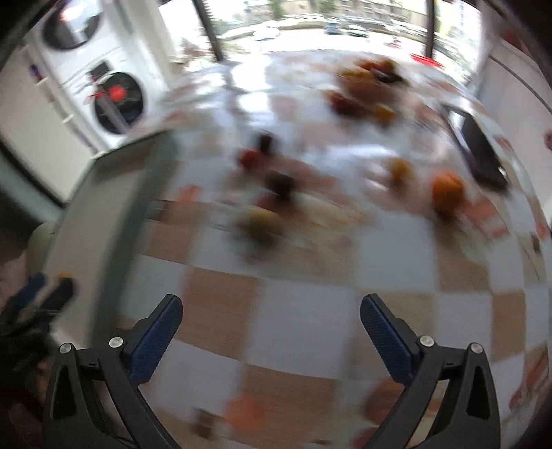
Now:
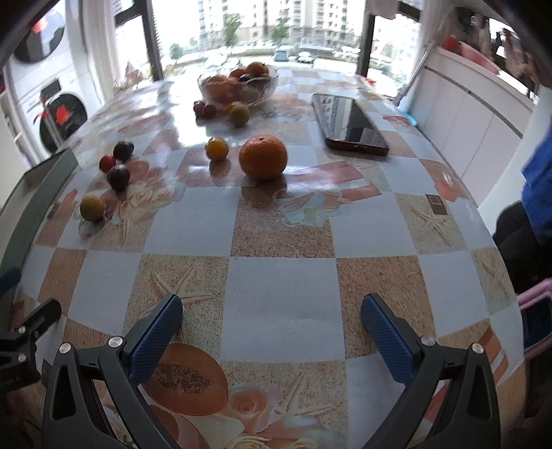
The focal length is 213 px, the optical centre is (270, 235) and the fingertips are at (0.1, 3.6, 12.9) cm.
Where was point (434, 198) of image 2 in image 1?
[534, 235]
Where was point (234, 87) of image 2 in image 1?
[378, 87]
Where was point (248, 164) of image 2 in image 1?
[441, 201]
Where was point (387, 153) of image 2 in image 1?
[507, 187]
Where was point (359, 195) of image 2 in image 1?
[499, 233]
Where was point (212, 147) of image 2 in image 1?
[397, 167]
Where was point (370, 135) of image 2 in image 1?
[497, 167]
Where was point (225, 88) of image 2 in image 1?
[368, 88]
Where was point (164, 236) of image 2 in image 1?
[378, 270]
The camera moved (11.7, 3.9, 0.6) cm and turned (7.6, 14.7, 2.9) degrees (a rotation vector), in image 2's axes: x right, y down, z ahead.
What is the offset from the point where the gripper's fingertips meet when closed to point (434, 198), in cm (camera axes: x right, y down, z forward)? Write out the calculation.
Match in image 1: (534, 235)
Lens distortion: large, but it mostly cancels out here
Corrected for the turn = (534, 235) rotated by (-7.6, -14.7, -2.9) degrees = (428, 251)
Parallax in y = 251 - 198 = 53 px
Pixels from centre = 251 - 235 = 16 px
Depth = (focal length · move down - pixels from centre · move ahead) / parallax = (213 · 3.9 - 16 · 0.6) / 53 = (830.7 - 9.6) / 53 = 821.1 / 53 = 15.5 cm
Right of the camera ≈ 15.6 cm
Down from the camera ≈ -3.6 cm
From the fingertips = (right, down, depth) - fingertips = (15.6, -3.6, 15.5) - (0.1, 3.6, 12.9) = (15.5, -7.2, 2.6) cm
Between the fingers? no
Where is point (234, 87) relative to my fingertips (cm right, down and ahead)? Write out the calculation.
Match in image 1: (378, 87)
Lens distortion: too large to triangulate
Depth by eye ≈ 22.7 cm
Right of the camera ≈ -4.7 cm
Down from the camera ≈ -19.5 cm
From the fingertips = (right, down, depth) - fingertips = (-4.7, -19.5, 22.7) - (0.1, 3.6, 12.9) = (-4.8, -23.1, 9.8) cm
Between the fingers? no
